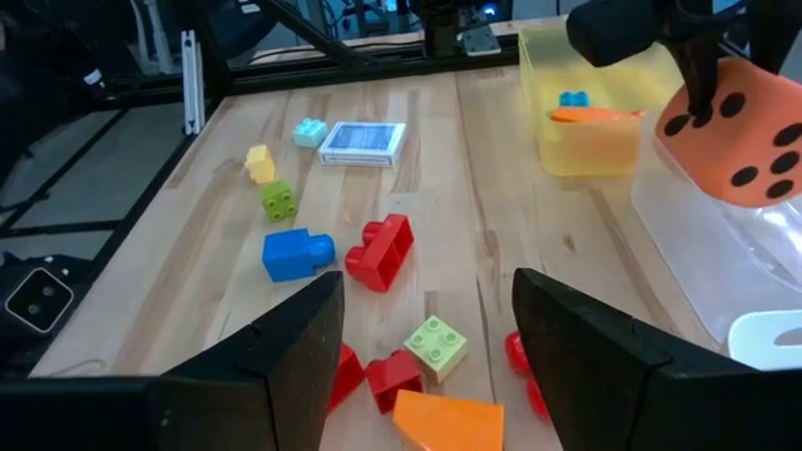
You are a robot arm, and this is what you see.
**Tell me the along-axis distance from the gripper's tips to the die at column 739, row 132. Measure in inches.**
Approx. 6.8 in.

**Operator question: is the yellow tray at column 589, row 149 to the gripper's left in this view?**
no

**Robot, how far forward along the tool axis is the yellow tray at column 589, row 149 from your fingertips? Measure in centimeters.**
Close to 30.4 cm.

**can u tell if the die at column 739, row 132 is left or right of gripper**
Pretty sure it's right.

